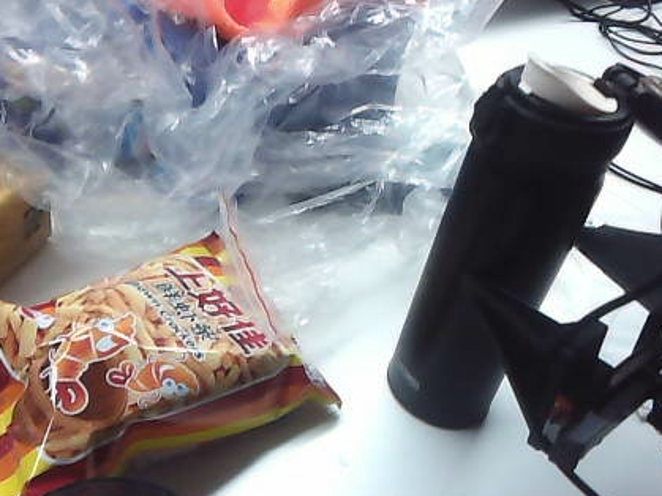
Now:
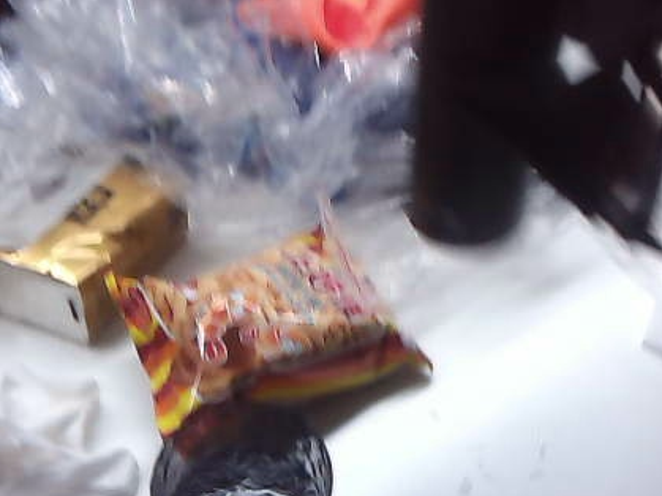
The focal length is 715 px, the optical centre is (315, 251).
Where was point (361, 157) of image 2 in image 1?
[263, 156]
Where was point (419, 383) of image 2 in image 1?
[326, 421]
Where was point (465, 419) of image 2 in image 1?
[376, 467]
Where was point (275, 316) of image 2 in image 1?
[154, 350]
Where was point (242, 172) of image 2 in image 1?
[119, 167]
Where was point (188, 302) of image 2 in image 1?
[40, 330]
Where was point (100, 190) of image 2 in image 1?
out of view
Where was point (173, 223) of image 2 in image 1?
[28, 224]
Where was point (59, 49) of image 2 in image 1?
out of view
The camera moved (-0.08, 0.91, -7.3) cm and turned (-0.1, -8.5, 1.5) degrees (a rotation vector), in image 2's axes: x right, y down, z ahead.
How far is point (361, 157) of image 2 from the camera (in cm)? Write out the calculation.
Same point in image 1: (263, 156)
Lens distortion: small
Corrected for the turn = (263, 156) rotated by (0.1, 8.5, -1.5) degrees = (367, 155)
Parallax in x = 367 - 361 = 6 px, too small to triangulate
Depth ≈ 57.7 cm
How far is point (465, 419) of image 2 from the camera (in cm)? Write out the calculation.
Same point in image 1: (376, 467)
Lens distortion: small
Corrected for the turn = (376, 467) rotated by (0.1, 8.5, -1.5) degrees = (491, 468)
Parallax in y = 468 - 419 = 49 px
Pixels from centre = 468 - 251 = 217 px
Depth = (focal length · move down - pixels from centre · move ahead) / parallax = (715 · 0.91 - 217 · (-7.3)) / 49 = (650.65 - (-1584.1)) / 49 = 2234.75 / 49 = 45.6 cm
